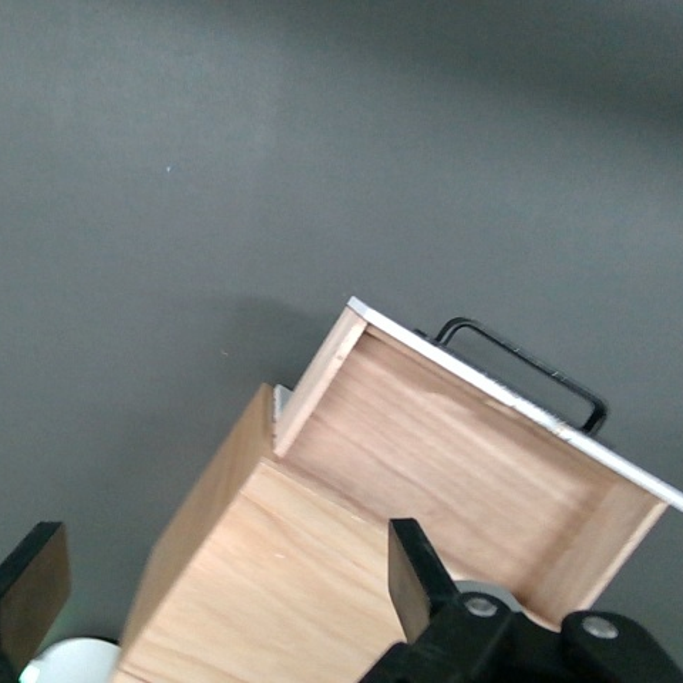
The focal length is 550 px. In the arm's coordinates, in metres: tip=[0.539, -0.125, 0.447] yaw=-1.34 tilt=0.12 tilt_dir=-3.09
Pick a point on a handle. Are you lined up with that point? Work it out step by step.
Handle: at (599, 411)
Going straight down, the gripper lands at: (264, 318)
Gap right in the picture: about 0.299 m
Gap up in the picture: about -0.067 m
Picture right, in the arm's axes = (cos(yaw), sin(yaw)) = (cos(-1.34), sin(-1.34)) = (0.229, -0.973)
Picture up, in the arm's axes = (-sin(yaw), cos(yaw)) = (0.973, 0.229)
Move = gap right * picture right + gap up * picture up = 0.299 * (0.229, -0.973) + (-0.067) * (0.973, 0.229) = (0.003, -0.306) m
New position = tip + move = (0.539, -0.125) + (0.003, -0.306) = (0.542, -0.431) m
Distance to move = sqrt(0.003^2 + (-0.306)^2) = 0.306 m
Lined up (within 0.02 m)? 0.306 >= 0.02, so no
